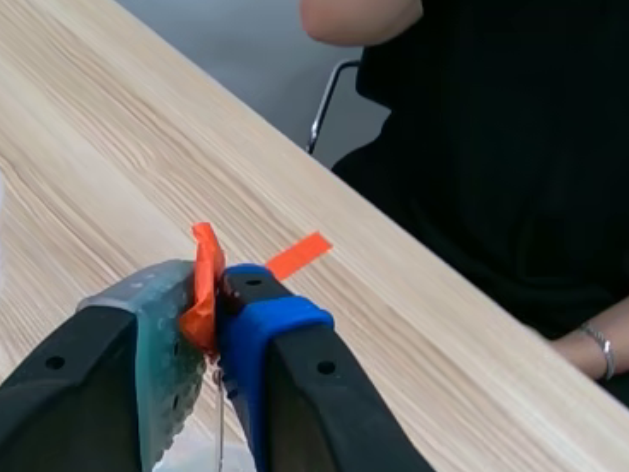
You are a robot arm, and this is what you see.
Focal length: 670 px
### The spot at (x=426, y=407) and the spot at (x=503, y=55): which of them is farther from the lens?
spot at (x=503, y=55)

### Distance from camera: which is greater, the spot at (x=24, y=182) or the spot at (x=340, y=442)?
spot at (x=24, y=182)

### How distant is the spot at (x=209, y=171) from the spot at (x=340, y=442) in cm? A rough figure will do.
50

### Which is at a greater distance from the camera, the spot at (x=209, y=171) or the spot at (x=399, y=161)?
spot at (x=399, y=161)

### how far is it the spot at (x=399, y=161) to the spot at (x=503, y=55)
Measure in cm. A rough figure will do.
17

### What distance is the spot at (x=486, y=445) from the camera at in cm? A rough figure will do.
44

